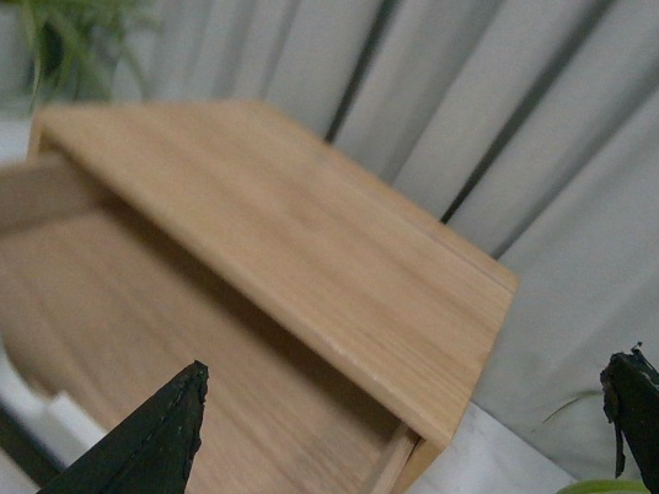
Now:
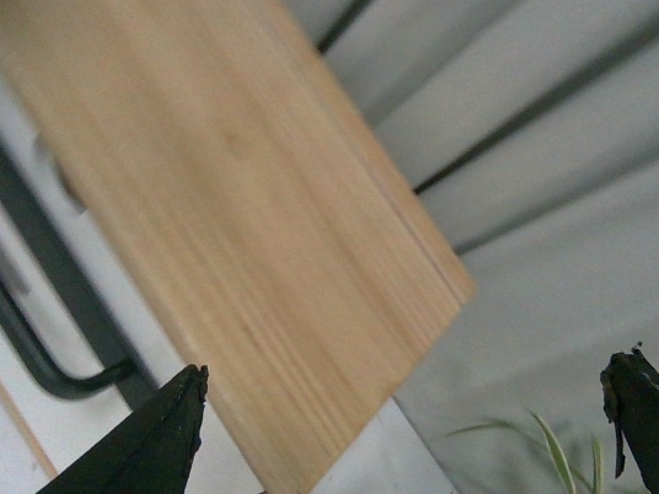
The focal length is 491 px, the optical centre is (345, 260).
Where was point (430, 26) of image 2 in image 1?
[409, 96]
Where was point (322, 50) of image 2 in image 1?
[331, 142]
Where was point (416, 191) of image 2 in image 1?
[443, 220]
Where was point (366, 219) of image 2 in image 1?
[415, 248]
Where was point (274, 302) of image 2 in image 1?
[379, 315]
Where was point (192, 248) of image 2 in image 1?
[312, 292]
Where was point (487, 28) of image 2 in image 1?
[452, 83]
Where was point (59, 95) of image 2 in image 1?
[196, 220]
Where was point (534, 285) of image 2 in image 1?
[565, 262]
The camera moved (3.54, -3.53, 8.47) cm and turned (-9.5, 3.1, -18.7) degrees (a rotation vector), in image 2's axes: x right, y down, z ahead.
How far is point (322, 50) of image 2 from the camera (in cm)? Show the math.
In image 1: (331, 142)
Lens distortion: small
Without the rotation = (331, 142) rotated by (9.5, -3.1, 18.7) degrees = (358, 50)
Disparity in x = 358 - 322 = 36 px
Pixels from centre = 358 - 345 = 13 px
Depth = (focal length * move right - pixels from centre * move ahead) / disparity = (491 * 3.54 - 13 * 8.47) / 36 = (1738.14 - 110.11) / 36 = 1628.03 / 36 = 45.2 cm
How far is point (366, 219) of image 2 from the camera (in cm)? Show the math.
In image 1: (415, 248)
Lens distortion: small
Without the rotation = (415, 248) rotated by (9.5, -3.1, 18.7) degrees = (403, 186)
Disparity in x = 403 - 366 = 37 px
Pixels from centre = 403 - 345 = 58 px
Depth = (focal length * move right - pixels from centre * move ahead) / disparity = (491 * 3.54 - 58 * 8.47) / 37 = (1738.14 - 491.26) / 37 = 1246.88 / 37 = 33.7 cm
